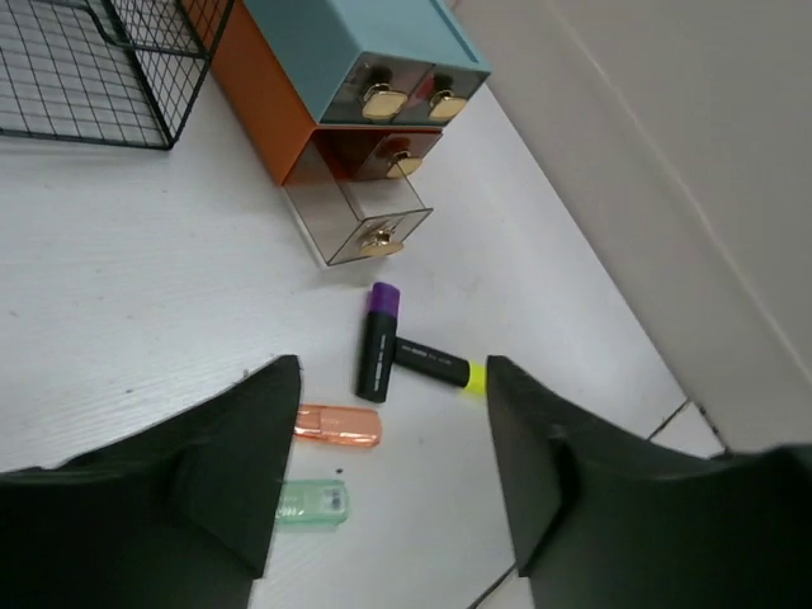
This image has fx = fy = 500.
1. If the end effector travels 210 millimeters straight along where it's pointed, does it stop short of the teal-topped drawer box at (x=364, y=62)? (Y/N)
Y
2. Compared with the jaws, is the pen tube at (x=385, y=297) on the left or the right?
Going by the photo, left.
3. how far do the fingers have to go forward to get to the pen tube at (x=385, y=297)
Around 190 millimeters forward.
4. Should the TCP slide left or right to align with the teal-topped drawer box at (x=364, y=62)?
Pretty sure it's left.
